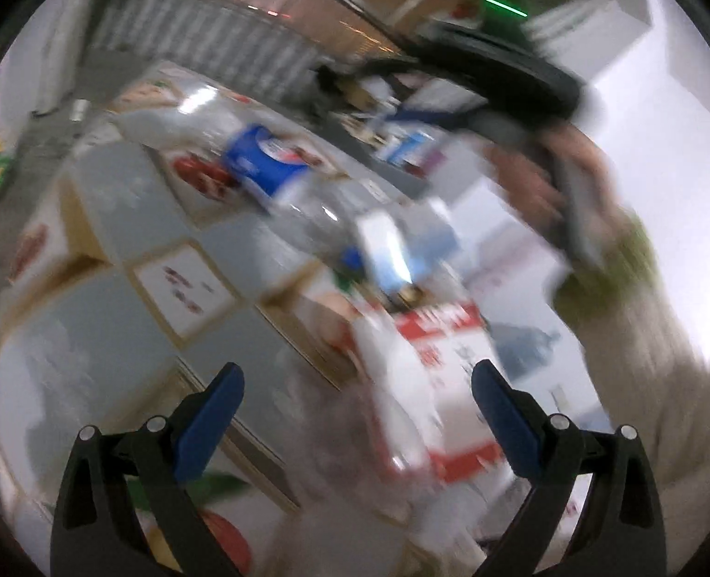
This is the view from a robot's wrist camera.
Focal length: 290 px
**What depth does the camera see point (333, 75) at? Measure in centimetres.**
141.3 cm.

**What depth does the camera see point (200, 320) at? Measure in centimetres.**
16.6 cm.

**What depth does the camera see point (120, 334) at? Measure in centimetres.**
12.0 cm.

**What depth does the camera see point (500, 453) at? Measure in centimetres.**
20.6 cm.

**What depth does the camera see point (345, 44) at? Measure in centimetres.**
159.3 cm.

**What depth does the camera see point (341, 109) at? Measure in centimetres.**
146.5 cm.

